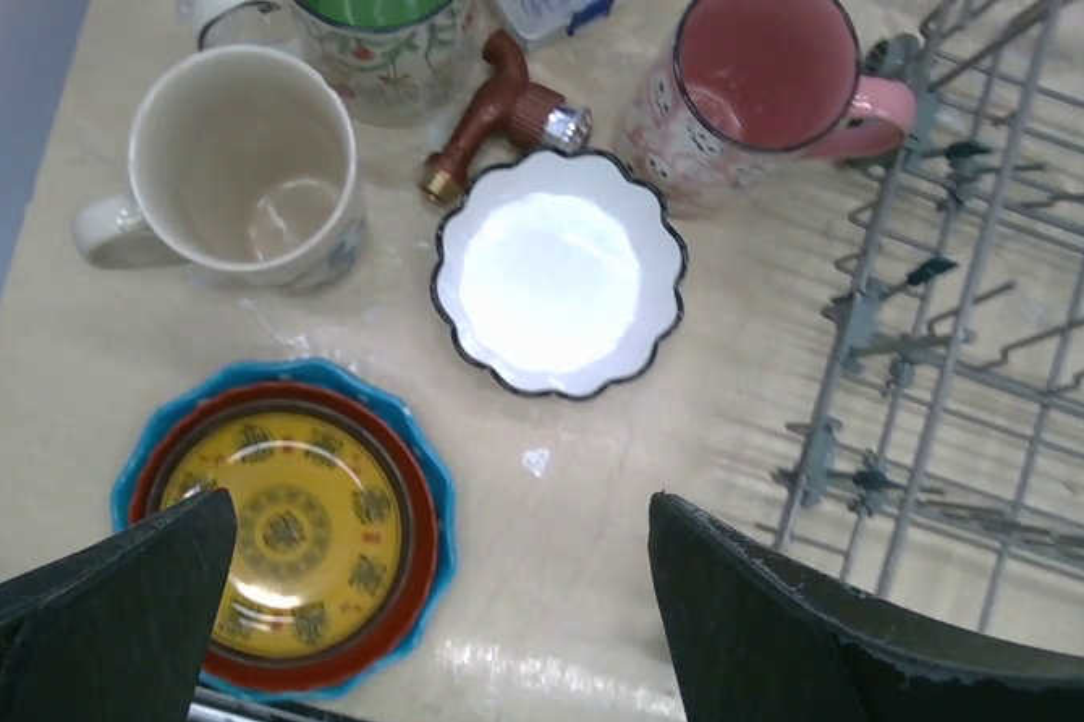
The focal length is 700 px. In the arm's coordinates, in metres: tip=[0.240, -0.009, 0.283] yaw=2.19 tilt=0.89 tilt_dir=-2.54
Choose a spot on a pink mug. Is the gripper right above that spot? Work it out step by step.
Pink mug: at (757, 97)
Spot straight below the gripper: (446, 456)
Error right in the picture ≈ 0.148 m
Error up in the picture ≈ 0.175 m
Picture right, in the arm's axes = (cos(yaw), sin(yaw)) = (cos(2.19), sin(2.19)) = (-0.580, 0.814)
Picture up, in the arm's axes = (-sin(yaw), cos(yaw)) = (-0.814, -0.580)
Move = error right * picture right + error up * picture up = 0.148 * (-0.580, 0.814) + 0.175 * (-0.814, -0.580) = (-0.228, 0.019) m
Goal = tip + move = (0.240, -0.009) + (-0.228, 0.019) = (0.012, 0.010) m
Length of the move = sqrt((-0.228)^2 + 0.019^2) = 0.229 m
Lined up (within 0.02 m)? 0.229 >= 0.02, so no
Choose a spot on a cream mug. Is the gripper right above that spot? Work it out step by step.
Cream mug: at (248, 190)
Spot straight below the gripper: (446, 456)
Error right in the picture ≈ -0.113 m
Error up in the picture ≈ 0.149 m
Picture right, in the arm's axes = (cos(yaw), sin(yaw)) = (cos(2.19), sin(2.19)) = (-0.580, 0.814)
Picture up, in the arm's axes = (-sin(yaw), cos(yaw)) = (-0.814, -0.580)
Move = error right * picture right + error up * picture up = -0.113 * (-0.580, 0.814) + 0.149 * (-0.814, -0.580) = (-0.056, -0.178) m
Goal = tip + move = (0.240, -0.009) + (-0.056, -0.178) = (0.184, -0.187) m
Length of the move = sqrt((-0.056)^2 + (-0.178)^2) = 0.187 m
Lined up (within 0.02 m)? 0.187 >= 0.02, so no
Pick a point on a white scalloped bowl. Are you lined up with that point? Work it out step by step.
White scalloped bowl: at (562, 251)
Spot straight below the gripper: (446, 456)
Error right in the picture ≈ 0.068 m
Error up in the picture ≈ 0.122 m
Picture right, in the arm's axes = (cos(yaw), sin(yaw)) = (cos(2.19), sin(2.19)) = (-0.580, 0.814)
Picture up, in the arm's axes = (-sin(yaw), cos(yaw)) = (-0.814, -0.580)
Move = error right * picture right + error up * picture up = 0.068 * (-0.580, 0.814) + 0.122 * (-0.814, -0.580) = (-0.139, -0.015) m
Goal = tip + move = (0.240, -0.009) + (-0.139, -0.015) = (0.101, -0.024) m
Length of the move = sqrt((-0.139)^2 + (-0.015)^2) = 0.140 m
Lined up (within 0.02 m)? 0.140 >= 0.02, so no
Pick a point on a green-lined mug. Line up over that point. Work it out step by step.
Green-lined mug: at (390, 49)
Spot straight below the gripper: (446, 456)
Error right in the picture ≈ -0.028 m
Error up in the picture ≈ 0.195 m
Picture right, in the arm's axes = (cos(yaw), sin(yaw)) = (cos(2.19), sin(2.19)) = (-0.580, 0.814)
Picture up, in the arm's axes = (-sin(yaw), cos(yaw)) = (-0.814, -0.580)
Move = error right * picture right + error up * picture up = -0.028 * (-0.580, 0.814) + 0.195 * (-0.814, -0.580) = (-0.142, -0.136) m
Goal = tip + move = (0.240, -0.009) + (-0.142, -0.136) = (0.098, -0.145) m
Length of the move = sqrt((-0.142)^2 + (-0.136)^2) = 0.197 m
Lined up to begin with (within 0.02 m)? 0.197 >= 0.02, so no
